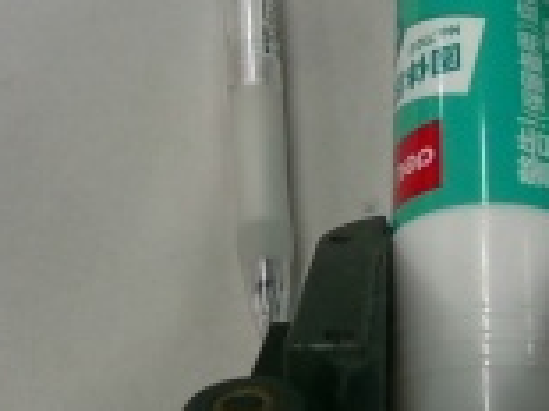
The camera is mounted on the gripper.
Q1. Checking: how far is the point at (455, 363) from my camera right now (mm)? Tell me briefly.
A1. 73mm or so.

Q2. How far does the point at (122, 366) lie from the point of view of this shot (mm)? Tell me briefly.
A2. It's roughly 159mm from the lens.

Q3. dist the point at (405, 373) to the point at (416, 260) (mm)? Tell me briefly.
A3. approx 12mm

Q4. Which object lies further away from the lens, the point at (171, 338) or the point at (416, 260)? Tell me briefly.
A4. Looks like the point at (171, 338).

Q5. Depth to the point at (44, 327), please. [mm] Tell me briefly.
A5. The camera is 164mm from the point at (44, 327).

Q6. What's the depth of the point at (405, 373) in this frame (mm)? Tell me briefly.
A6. Maybe 77mm.

